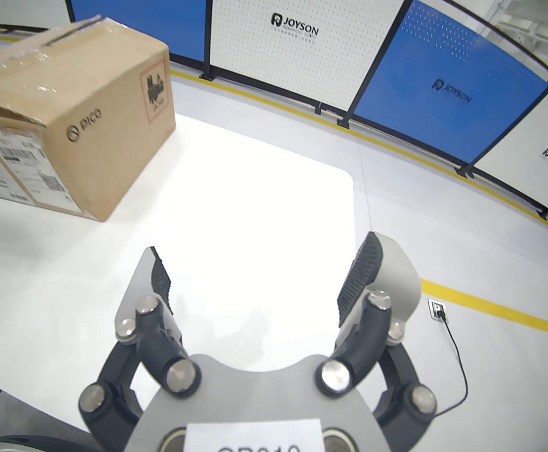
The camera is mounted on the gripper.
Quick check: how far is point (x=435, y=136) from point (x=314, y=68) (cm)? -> 140.7 cm
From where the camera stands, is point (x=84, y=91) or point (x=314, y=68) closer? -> point (x=84, y=91)
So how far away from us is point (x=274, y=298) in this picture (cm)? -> 31.1 cm
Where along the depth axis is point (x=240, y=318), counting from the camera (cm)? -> 28.7 cm
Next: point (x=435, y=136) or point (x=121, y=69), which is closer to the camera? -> point (x=121, y=69)
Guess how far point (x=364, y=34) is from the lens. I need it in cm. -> 154.1 cm
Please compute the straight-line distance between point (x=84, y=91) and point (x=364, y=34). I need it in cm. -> 219.5 cm
